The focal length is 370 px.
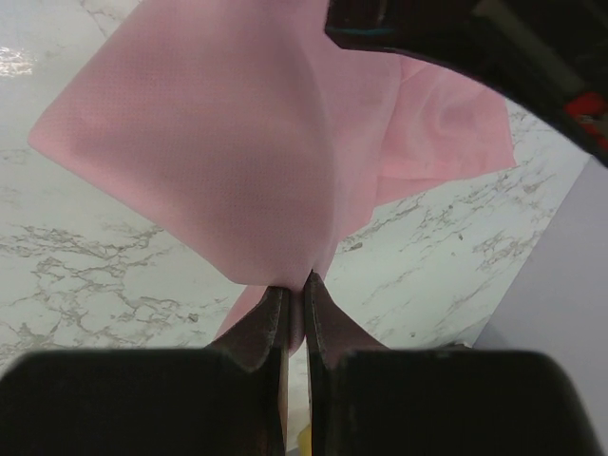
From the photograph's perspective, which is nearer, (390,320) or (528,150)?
(528,150)

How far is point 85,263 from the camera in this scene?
0.250 metres

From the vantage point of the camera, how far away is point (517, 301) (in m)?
0.561

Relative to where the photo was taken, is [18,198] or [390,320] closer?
[18,198]

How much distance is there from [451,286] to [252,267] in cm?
41.2

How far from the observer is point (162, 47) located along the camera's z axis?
0.151 m

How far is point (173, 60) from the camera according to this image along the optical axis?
0.502 feet

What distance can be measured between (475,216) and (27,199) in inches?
16.01

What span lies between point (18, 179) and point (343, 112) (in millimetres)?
192

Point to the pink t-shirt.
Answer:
(219,161)

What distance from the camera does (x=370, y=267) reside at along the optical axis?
0.387 metres

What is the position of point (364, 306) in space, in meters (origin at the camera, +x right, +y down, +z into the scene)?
(0.071, 0.089, 0.426)

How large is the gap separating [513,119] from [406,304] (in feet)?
0.787

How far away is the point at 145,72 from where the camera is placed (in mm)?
148

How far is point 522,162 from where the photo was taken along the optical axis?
1.291ft

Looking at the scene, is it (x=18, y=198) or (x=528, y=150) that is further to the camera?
(x=528, y=150)

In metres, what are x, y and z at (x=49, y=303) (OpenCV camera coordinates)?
(-0.176, 0.052, 0.256)

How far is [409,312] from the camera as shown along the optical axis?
1.571 feet
